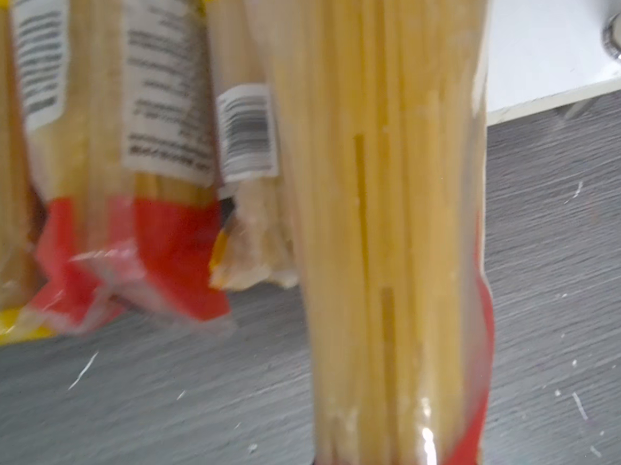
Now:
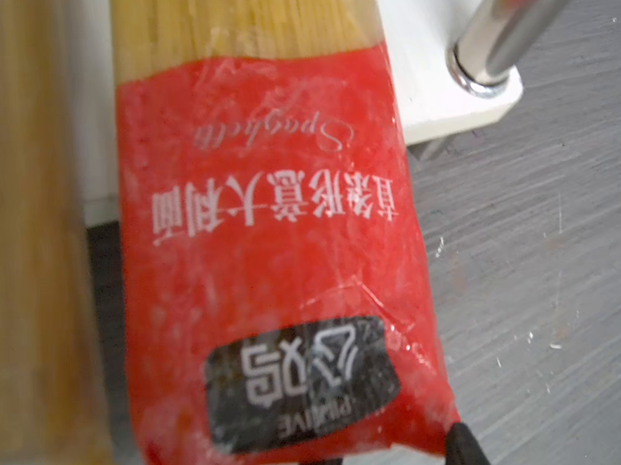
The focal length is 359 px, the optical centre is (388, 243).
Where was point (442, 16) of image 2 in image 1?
[601, 1]
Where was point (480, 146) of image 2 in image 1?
[620, 105]
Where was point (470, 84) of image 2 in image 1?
[619, 54]
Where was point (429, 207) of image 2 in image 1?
[571, 157]
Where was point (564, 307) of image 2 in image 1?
out of view
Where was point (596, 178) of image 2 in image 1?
out of view
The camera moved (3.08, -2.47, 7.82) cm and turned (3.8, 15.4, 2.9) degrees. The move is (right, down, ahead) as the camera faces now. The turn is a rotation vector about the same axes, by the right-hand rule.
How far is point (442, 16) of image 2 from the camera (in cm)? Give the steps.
Same point in image 1: (601, 1)
Lens distortion: small, but non-square pixels can throw off triangulation
Depth ≈ 16.2 cm
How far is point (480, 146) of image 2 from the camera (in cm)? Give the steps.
Same point in image 1: (620, 105)
Lens distortion: small, but non-square pixels can throw off triangulation
Depth ≈ 23.3 cm
